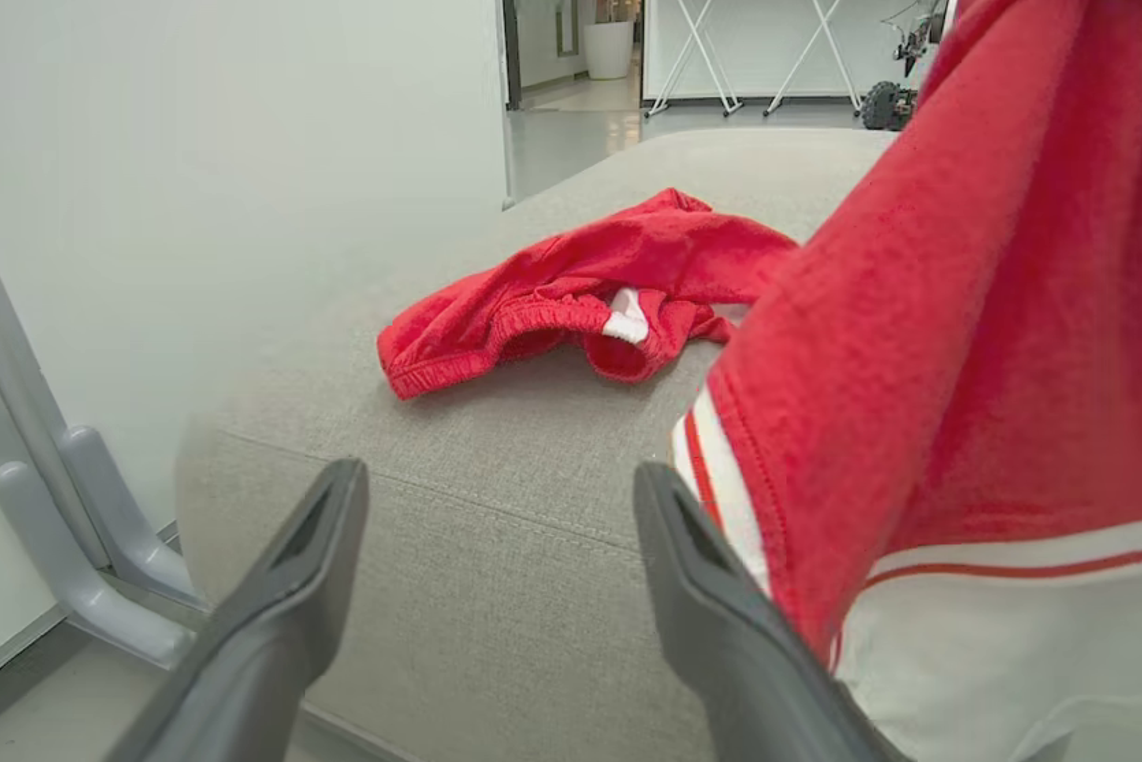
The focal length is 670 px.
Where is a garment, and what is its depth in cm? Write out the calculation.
Position in the image: (617, 285)
Edges: (395, 392), (777, 234)
Size in pixels = √((777 − 395)² + (392 − 234)²) = 413 px
True size ≈ 25.3 cm
Distance = focal length × true size / size in pixels = 670 × 25.3 / 413 = 41.0 cm
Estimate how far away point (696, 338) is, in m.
0.404
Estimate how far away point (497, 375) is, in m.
0.402
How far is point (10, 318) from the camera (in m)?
0.579
